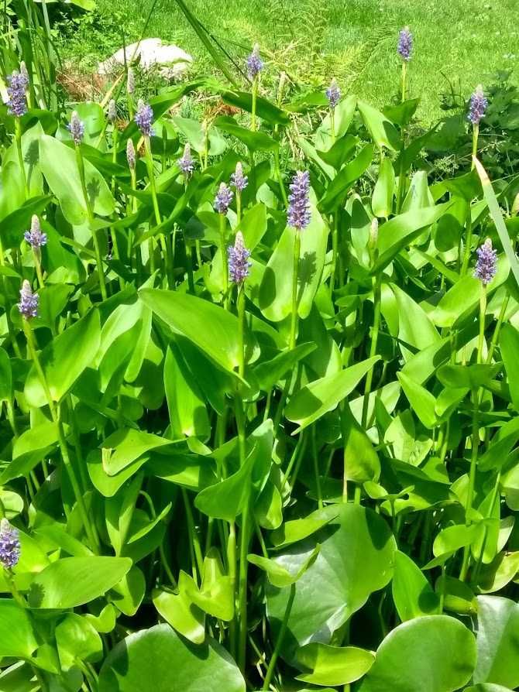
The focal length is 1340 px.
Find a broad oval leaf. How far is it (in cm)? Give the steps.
Location: (76, 581)
Opposite edges: (29, 596), (131, 563)
Apparent span = sqrt((131 - 29)^2 + (596 - 563)^2) = 107 px
True span ≈ 14.6 cm
Depth = focal length * true span / apparent span = 1340 * 14.6 / 107 = 182.8 cm
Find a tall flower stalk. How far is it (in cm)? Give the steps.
Location: (239, 280)
Opposite edges: (239, 234), (242, 670)
Apparent span = sqrt((242 - 239)^2 + (670 - 234)^2) = 436 px
True span ≈ 60.9 cm
Depth = focal length * true span / apparent span = 1340 * 60.9 / 436 = 187.2 cm
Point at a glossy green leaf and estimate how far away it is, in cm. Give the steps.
Location: (335, 569)
Opposite edges: (283, 656), (380, 518)
Apparent span = sqrt((380 - 283)^2 + (656 - 518)^2) = 169 px
True span ≈ 25.9 cm
Depth = focal length * true span / apparent span = 1340 * 25.9 / 169 = 205.4 cm
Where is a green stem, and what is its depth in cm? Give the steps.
Location: (60, 437)
Opposite edges: (25, 319), (97, 553)
Apparent span = sqrt((97 - 25)^2 + (553 - 319)^2) = 245 px
True span ≈ 35.3 cm
Depth = focal length * true span / apparent span = 1340 * 35.3 / 245 = 193.1 cm
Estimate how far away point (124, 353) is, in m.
1.956
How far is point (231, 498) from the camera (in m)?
1.834
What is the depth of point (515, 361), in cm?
197.2
